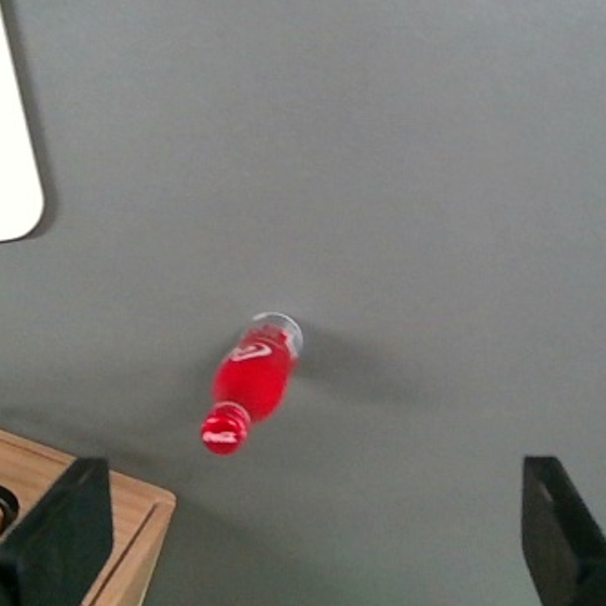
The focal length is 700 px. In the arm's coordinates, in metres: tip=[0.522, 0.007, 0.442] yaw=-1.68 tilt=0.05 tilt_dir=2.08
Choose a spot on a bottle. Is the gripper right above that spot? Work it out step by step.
Bottle: at (254, 372)
Going straight down, the gripper lands at: (367, 206)
Gap right in the picture ≈ -0.083 m
Gap up in the picture ≈ -0.109 m
Picture right, in the arm's axes = (cos(yaw), sin(yaw)) = (cos(-1.68), sin(-1.68)) = (-0.109, -0.994)
Picture up, in the arm's axes = (-sin(yaw), cos(yaw)) = (0.994, -0.109)
Move = gap right × picture right + gap up × picture up = -0.083 × (-0.109, -0.994) + (-0.109) × (0.994, -0.109) = (-0.099, 0.094) m
Target = tip + move = (0.522, 0.007) + (-0.099, 0.094) = (0.423, 0.101) m
Length of the move = √((-0.099)² + 0.094²) = 0.137 m
Lined up (within 0.02 m)? 0.137 ≥ 0.02, so no
